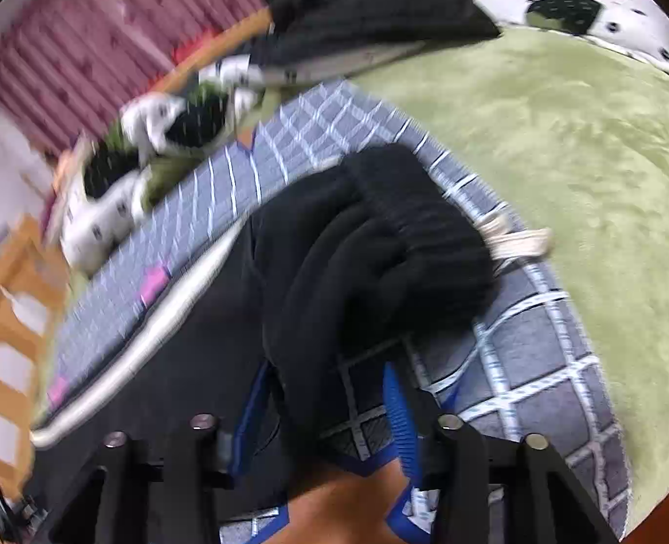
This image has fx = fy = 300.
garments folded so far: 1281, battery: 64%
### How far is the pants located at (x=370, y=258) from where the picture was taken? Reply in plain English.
Maybe 13.5 cm.

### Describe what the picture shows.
A black garment with a white stripe lies on a grey ironing board cover with a white grid pattern, in front of a gripper with blue pads, with a green blanket and patterned bedding around it.

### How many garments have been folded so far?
1281 garments

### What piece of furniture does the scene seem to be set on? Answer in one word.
Bed

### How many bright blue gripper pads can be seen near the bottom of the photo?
Two

